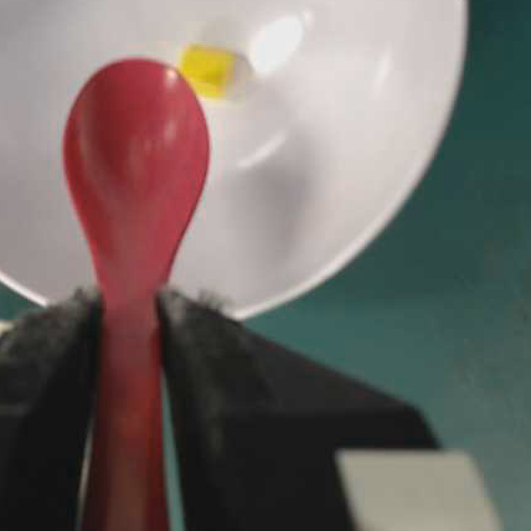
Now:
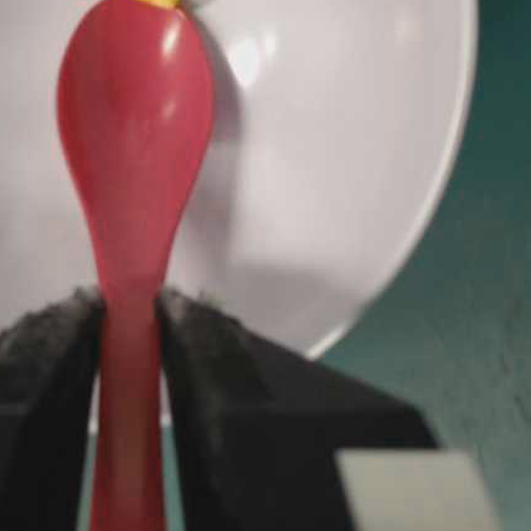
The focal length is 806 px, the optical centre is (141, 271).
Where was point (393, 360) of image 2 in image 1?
[423, 310]
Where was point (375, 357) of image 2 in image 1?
[406, 308]
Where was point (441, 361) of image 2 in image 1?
[466, 311]
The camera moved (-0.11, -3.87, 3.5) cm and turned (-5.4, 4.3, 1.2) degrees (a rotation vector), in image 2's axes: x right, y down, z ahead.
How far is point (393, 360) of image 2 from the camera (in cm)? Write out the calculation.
Match in image 1: (423, 310)
Lens distortion: small
Without the rotation = (423, 310) rotated by (5.4, -4.3, -1.2) degrees = (357, 229)
Shift in y = 229 − 360 = -131 px
Pixels from centre = 229 − 271 = -42 px
Depth = (focal length × move down − pixels from centre × move ahead) / shift = (806 × (-3.87) − (-42) × 3.5) / (-131) = (-3119.22 − (-147)) / (-131) = -2972.22 / (-131) = 22.7 cm
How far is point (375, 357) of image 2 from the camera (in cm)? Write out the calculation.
Match in image 1: (406, 308)
Lens distortion: small
Without the rotation = (406, 308) rotated by (5.4, -4.3, -1.2) degrees = (340, 227)
Shift in y = 227 − 357 = -130 px
Pixels from centre = 227 − 271 = -44 px
Depth = (focal length × move down − pixels from centre × move ahead) / shift = (806 × (-3.87) − (-44) × 3.5) / (-130) = (-3119.22 − (-154)) / (-130) = -2965.22 / (-130) = 22.8 cm
